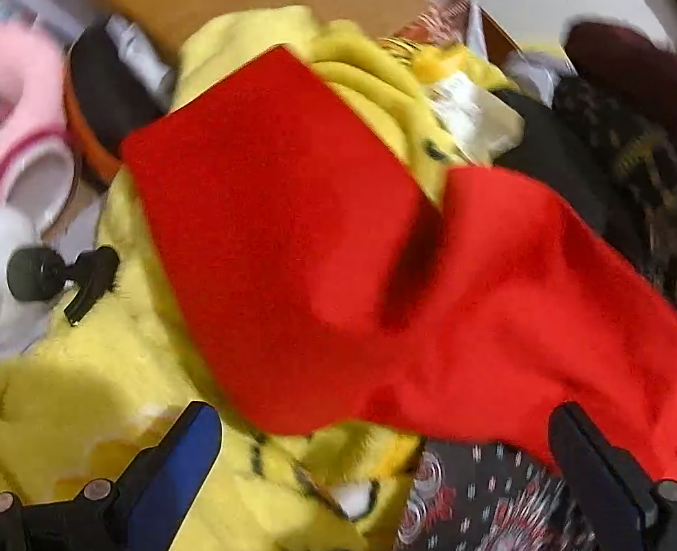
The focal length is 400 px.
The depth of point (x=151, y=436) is 11.2 cm.
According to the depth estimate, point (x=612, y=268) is 20.3 cm from the camera.
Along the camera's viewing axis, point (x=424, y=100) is 21.6 cm out.
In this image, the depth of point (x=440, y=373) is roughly 15.3 cm.
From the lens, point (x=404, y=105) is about 20.5 cm away.
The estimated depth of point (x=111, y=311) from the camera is 13.0 cm.
